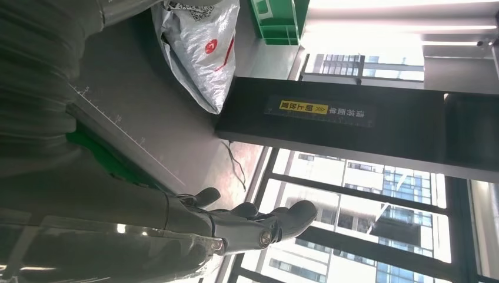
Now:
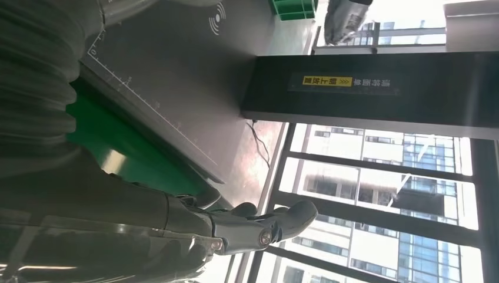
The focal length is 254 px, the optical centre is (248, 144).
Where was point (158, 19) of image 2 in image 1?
[127, 31]
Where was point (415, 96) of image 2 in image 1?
[387, 129]
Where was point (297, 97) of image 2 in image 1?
[273, 121]
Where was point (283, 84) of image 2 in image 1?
[261, 106]
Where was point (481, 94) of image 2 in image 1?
[449, 132]
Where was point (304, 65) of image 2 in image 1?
[282, 90]
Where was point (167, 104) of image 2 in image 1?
[130, 118]
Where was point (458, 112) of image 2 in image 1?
[427, 148]
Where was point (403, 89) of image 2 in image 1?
[377, 121]
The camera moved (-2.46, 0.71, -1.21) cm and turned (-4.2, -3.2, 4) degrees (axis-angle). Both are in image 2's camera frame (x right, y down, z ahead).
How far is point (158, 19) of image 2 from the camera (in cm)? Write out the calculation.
Match in image 1: (127, 31)
Lens distortion: small
Corrected for the turn = (127, 31) rotated by (4.2, 3.2, -4) degrees = (132, 20)
Disparity in x = 132 - 158 = -26 px
Pixels from centre = 132 - 248 = -116 px
Depth = (focal length × move right - pixels from centre × move ahead) / disparity = (254 × (-2.46) - (-116) × (-1.21)) / (-26) = (-624.84 - 140.36) / (-26) = -765.2 / (-26) = 29.4 cm
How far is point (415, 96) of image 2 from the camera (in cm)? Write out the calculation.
Match in image 1: (387, 129)
Lens distortion: small
Corrected for the turn = (387, 129) rotated by (4.2, 3.2, -4) degrees = (405, 99)
Disparity in x = 405 - 415 = -10 px
Pixels from centre = 405 - 248 = 157 px
Depth = (focal length × move right - pixels from centre × move ahead) / disparity = (254 × (-2.46) - 157 × (-1.21)) / (-10) = (-624.84 - (-189.97)) / (-10) = -434.87 / (-10) = 43.5 cm
